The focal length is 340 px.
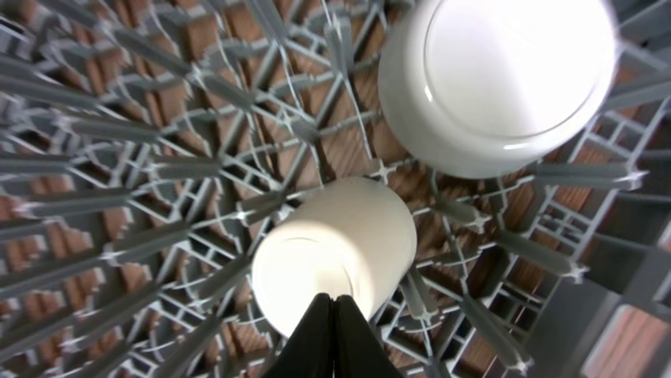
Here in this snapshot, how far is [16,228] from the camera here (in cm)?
26.0

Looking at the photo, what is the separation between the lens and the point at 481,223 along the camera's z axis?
0.671ft

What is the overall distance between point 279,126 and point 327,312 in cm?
19.0

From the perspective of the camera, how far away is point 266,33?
24.4 centimetres

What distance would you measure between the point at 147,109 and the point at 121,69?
0.101 ft

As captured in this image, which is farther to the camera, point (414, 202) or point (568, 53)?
point (414, 202)

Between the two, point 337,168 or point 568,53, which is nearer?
point 568,53

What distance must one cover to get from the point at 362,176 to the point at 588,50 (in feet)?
0.47

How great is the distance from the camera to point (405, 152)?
0.813ft

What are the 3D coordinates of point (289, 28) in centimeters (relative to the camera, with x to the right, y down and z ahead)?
(-3.1, -11.3, 24.2)

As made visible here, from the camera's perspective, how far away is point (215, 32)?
25.3cm

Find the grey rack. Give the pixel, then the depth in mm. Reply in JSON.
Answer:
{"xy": [136, 158], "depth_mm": 255}

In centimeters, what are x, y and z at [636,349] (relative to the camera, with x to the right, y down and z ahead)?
(17.8, 9.4, 19.7)

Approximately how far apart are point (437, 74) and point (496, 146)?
0.149ft

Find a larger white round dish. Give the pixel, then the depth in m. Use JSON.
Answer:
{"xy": [498, 78], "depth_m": 0.160}

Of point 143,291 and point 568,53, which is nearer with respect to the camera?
point 568,53

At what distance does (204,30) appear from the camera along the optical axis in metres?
0.25

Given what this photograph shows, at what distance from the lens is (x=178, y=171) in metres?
0.20

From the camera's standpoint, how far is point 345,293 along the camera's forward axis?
11.7 centimetres
